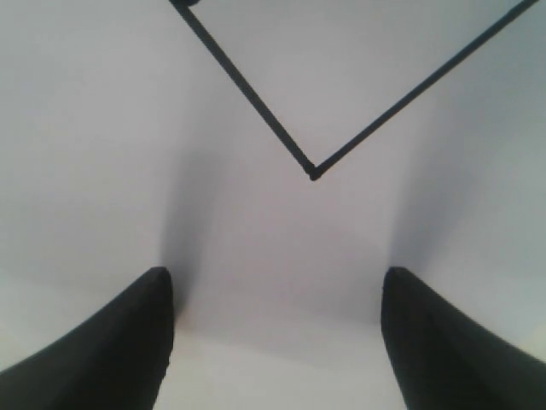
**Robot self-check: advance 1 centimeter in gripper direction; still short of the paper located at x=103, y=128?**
yep

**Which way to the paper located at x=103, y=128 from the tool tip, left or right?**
left

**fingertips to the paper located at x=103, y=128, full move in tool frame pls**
left by 5.3 cm, up by 4.3 cm, forward by 2.6 cm

